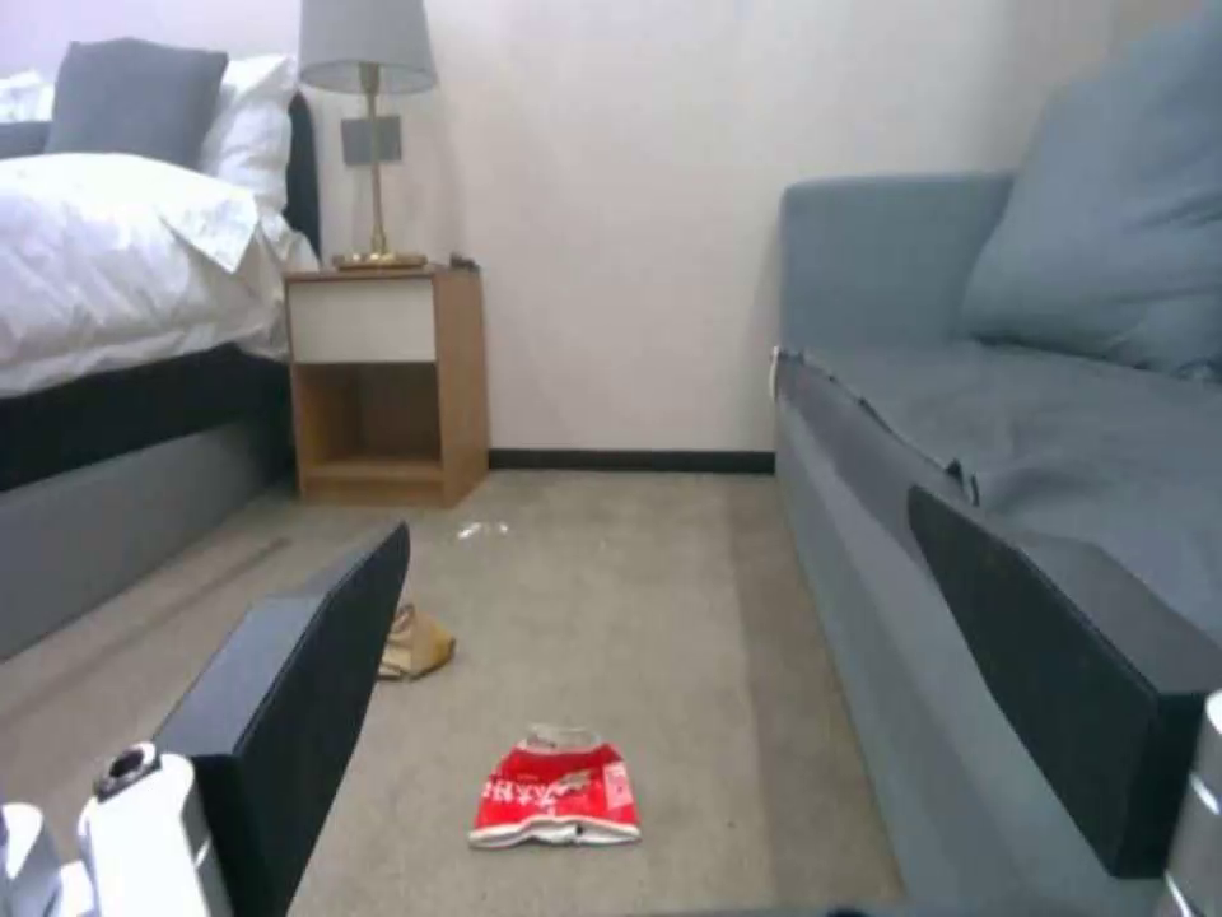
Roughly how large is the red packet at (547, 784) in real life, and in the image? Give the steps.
Physical size ≈ 15.5 cm
Edge pixels: (482, 787), (631, 782)
Size in pixels = √((631 − 482)² + (787 − 782)²) = 149 px
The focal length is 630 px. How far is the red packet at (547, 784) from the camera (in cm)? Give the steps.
Depth = focal length × physical size ÷ size in pixels = 630 × 15.5 ÷ 149 = 65.5 cm
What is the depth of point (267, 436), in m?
1.694
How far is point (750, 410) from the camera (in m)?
1.730
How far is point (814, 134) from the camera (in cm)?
159.7
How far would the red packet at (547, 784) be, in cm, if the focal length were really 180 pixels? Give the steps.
Depth = focal length × physical size ÷ size in pixels = 180 × 15.5 ÷ 149 = 18.7 cm
